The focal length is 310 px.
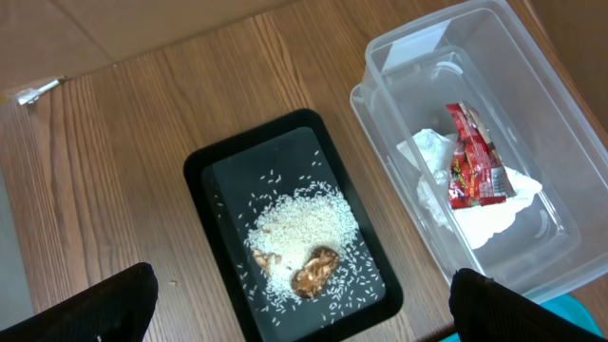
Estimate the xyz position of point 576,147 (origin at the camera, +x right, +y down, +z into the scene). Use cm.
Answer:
(31.0, -2.8, 35.0)

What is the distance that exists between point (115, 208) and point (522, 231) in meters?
0.543

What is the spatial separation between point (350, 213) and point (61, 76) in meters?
0.447

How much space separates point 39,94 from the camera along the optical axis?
1.426 ft

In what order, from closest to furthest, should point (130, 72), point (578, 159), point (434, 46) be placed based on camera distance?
point (578, 159) < point (434, 46) < point (130, 72)

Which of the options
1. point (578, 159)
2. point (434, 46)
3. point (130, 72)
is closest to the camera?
point (578, 159)

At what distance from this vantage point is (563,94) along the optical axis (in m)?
0.341

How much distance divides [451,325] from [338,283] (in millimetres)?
151

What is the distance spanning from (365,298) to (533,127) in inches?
12.14

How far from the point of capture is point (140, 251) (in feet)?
1.297

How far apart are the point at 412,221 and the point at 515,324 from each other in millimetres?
357

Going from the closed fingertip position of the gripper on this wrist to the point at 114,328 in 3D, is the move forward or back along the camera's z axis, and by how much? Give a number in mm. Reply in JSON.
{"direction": "back", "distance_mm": 18}

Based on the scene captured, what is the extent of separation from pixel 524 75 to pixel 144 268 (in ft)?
1.464

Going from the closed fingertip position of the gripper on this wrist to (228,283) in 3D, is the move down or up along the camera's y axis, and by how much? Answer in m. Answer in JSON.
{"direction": "down", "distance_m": 0.106}

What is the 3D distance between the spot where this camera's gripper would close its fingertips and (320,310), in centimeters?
32.0

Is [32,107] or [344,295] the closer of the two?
[344,295]

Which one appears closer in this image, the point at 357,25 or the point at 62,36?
the point at 62,36

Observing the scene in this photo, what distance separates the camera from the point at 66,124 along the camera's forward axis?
0.428 meters

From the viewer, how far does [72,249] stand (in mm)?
394

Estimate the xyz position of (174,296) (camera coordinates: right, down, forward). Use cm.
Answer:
(-16.4, 15.7, 38.5)

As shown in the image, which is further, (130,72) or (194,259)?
(130,72)

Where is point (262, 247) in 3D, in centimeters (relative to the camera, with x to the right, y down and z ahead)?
(-5.4, 9.7, 39.6)

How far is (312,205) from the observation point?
0.409 m

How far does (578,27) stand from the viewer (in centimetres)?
44.2

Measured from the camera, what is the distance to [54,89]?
1.440 feet

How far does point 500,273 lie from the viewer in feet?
1.300

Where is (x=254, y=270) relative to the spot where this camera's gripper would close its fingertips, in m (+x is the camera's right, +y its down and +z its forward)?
(-0.064, 0.091, 0.296)
